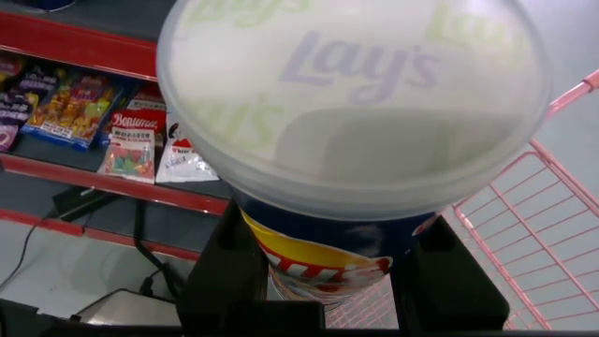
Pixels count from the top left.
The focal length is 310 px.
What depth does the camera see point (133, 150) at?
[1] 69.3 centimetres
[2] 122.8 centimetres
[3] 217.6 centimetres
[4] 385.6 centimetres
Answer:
1
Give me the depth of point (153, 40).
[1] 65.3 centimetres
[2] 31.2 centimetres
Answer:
2
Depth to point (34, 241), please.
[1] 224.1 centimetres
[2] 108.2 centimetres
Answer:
2
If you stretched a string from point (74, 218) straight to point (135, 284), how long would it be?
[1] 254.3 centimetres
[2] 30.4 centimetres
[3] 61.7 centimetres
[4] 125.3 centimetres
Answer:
2
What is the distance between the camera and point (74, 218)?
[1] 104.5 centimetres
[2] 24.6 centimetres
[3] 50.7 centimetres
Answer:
1
